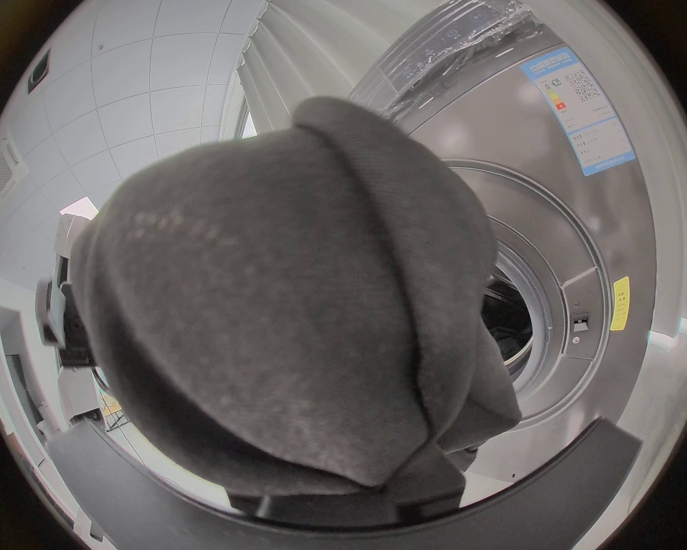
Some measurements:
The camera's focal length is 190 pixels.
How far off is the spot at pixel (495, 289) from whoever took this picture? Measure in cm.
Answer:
39.7 cm
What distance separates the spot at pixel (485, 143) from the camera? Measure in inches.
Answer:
4.8 in
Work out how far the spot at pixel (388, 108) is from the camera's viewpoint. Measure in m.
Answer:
0.163 m
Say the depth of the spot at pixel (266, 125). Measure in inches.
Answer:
39.9 in
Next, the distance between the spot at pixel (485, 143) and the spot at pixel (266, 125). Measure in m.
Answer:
1.445 m
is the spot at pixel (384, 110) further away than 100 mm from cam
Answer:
yes
